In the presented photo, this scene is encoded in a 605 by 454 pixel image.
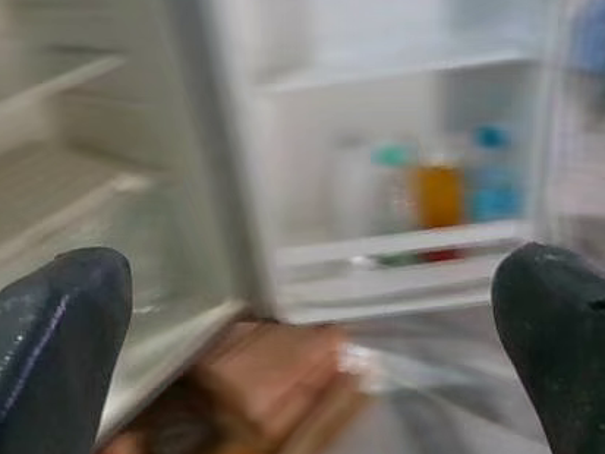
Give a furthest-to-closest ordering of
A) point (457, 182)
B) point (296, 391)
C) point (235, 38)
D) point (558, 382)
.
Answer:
1. point (296, 391)
2. point (457, 182)
3. point (235, 38)
4. point (558, 382)

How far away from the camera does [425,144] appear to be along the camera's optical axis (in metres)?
0.77

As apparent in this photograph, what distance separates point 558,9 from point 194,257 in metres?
0.60

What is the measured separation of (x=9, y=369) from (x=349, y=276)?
2.445 feet

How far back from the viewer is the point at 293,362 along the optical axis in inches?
35.23

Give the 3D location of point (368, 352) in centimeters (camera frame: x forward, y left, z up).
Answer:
(111.9, -12.3, -23.6)

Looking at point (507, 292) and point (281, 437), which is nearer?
point (507, 292)

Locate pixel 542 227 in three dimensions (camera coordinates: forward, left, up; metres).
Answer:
(0.761, -0.301, -0.002)

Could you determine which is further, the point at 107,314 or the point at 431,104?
the point at 431,104

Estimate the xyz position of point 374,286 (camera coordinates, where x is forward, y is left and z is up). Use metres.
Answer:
(0.791, -0.094, -0.079)

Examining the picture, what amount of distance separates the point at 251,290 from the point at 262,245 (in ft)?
0.33

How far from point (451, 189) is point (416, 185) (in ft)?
0.15

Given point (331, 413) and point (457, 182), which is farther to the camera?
point (331, 413)

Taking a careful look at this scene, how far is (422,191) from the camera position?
77.6 centimetres

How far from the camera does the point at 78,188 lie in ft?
2.66

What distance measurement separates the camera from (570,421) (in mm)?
79

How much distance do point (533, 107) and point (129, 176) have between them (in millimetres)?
524

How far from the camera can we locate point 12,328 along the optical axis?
0.07 m

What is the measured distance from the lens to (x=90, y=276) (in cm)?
8.1

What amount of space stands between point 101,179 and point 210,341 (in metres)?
0.29

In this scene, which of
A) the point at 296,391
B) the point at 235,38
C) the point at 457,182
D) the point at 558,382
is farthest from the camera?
the point at 296,391

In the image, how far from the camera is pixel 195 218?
2.896ft

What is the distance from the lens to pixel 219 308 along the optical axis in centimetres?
93.5
